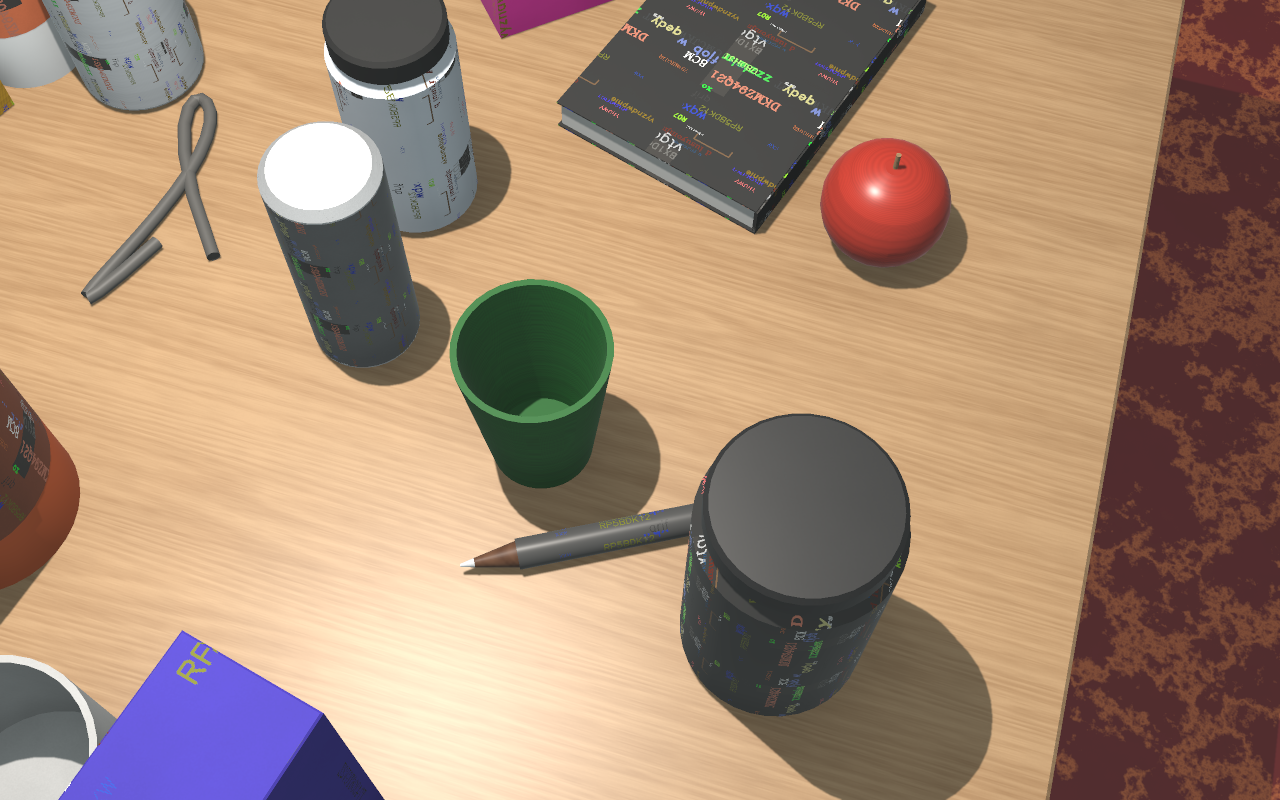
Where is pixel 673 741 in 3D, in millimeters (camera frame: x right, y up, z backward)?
(15, -150, -632)

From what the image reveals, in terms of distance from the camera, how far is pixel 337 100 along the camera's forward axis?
67.3cm

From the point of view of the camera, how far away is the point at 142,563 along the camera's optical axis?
66.7cm

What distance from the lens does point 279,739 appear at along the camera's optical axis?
48.6 centimetres

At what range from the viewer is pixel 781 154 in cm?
75.2

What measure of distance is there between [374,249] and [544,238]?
5.44 inches

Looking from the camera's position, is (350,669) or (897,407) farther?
(897,407)

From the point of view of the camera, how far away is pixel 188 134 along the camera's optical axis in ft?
2.529

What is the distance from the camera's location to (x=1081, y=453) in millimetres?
698

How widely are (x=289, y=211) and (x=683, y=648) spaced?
255 mm

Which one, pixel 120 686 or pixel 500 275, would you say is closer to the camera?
pixel 120 686

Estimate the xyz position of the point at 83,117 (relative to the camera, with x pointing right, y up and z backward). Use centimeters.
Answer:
(-30.2, 15.3, -78.2)

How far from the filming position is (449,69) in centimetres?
65.8

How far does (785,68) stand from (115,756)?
49.1 cm

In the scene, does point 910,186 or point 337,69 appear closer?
point 337,69

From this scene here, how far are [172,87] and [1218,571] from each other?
3.581ft

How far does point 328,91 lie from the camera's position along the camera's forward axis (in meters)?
0.792
